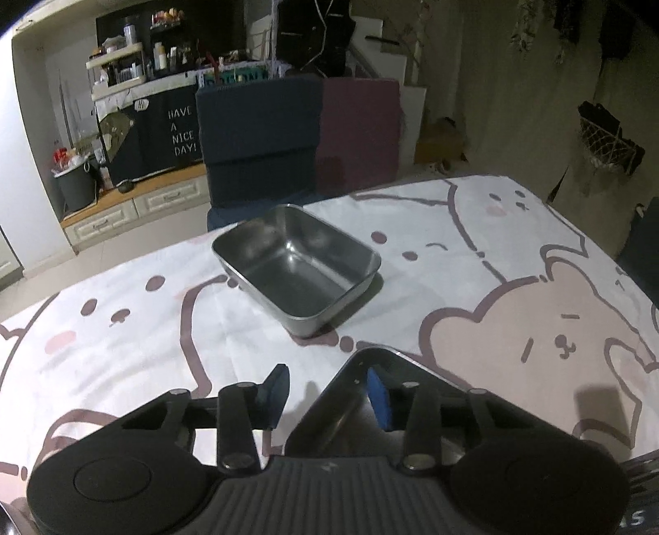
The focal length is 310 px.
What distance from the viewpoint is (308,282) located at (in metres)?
0.30

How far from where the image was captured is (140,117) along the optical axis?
4.026 feet

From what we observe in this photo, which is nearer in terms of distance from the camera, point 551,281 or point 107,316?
point 107,316

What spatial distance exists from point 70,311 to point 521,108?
9.500ft

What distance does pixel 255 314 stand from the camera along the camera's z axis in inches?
10.79

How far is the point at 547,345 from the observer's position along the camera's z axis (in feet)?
0.85

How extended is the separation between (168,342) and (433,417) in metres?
0.24

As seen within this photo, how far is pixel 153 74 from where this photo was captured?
1.12m

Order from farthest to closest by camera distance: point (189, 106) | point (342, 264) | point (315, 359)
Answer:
point (189, 106) > point (342, 264) > point (315, 359)

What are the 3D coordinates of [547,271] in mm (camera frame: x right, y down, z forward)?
(296, -38, 340)

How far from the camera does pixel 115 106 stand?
1.10 metres

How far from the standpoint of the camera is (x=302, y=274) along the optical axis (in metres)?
0.31

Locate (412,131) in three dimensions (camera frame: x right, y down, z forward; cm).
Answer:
(65.8, -131.6, 208.3)

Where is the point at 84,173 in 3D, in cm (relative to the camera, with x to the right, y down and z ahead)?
(-139.7, -72.4, 123.7)

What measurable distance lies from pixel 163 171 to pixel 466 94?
2656 millimetres

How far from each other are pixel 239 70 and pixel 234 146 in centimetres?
92.1

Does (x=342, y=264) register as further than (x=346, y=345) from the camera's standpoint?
Yes

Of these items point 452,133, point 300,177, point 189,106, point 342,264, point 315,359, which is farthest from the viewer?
point 452,133

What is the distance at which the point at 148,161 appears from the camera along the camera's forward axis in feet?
4.71

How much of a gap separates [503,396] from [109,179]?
6.792ft

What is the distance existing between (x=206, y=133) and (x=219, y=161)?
106mm

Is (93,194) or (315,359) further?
(93,194)

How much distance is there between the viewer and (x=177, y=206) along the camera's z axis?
5.459ft
